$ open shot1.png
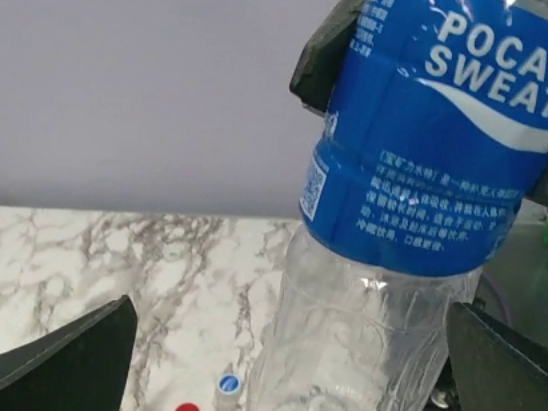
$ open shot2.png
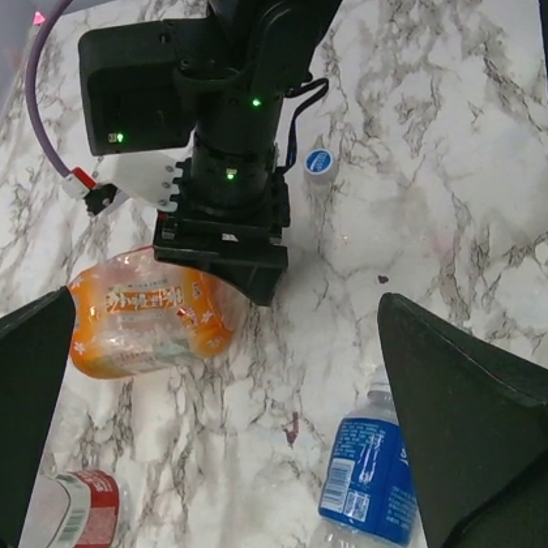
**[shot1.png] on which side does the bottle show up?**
Right.

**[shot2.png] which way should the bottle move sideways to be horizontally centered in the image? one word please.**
Left.

